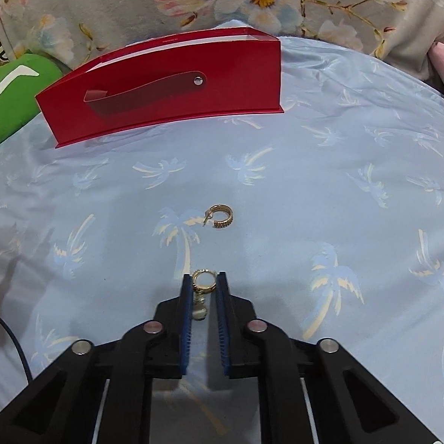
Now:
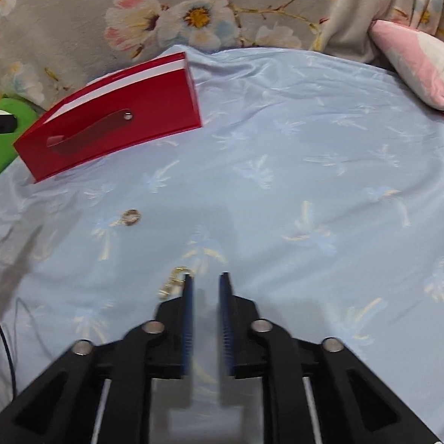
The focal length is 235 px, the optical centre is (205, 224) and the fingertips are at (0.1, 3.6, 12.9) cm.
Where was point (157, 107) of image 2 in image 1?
[237, 78]
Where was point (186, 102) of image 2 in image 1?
[274, 80]
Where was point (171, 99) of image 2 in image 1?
[256, 72]
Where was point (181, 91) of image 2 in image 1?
[269, 65]
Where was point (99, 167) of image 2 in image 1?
[152, 138]
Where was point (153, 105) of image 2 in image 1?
[233, 74]
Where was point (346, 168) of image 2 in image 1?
[442, 197]
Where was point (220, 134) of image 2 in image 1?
[312, 126]
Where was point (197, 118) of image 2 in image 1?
[280, 102]
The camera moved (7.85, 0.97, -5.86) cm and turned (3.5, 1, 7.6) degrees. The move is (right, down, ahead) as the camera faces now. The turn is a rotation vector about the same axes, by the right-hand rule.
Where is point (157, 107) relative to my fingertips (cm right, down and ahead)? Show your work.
In image 1: (237, 78)
Lens distortion: too large to triangulate
Estimated depth ≈ 29.3 cm
Right of the camera ≈ -6.6 cm
Down from the camera ≈ -16.4 cm
Offset = (right, down, depth) − fingertips = (-6.6, -16.4, 29.3) − (0.1, 3.6, 12.9) = (-6.7, -20.0, 16.4) cm
Between the fingers? no
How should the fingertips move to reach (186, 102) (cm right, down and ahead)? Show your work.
In image 1: (274, 80)
Lens distortion: too large to triangulate
Estimated depth ≈ 29.3 cm
Right of the camera ≈ -2.5 cm
Down from the camera ≈ -16.9 cm
Offset = (right, down, depth) − fingertips = (-2.5, -16.9, 29.3) − (0.1, 3.6, 12.9) = (-2.6, -20.5, 16.4) cm
Between the fingers? no
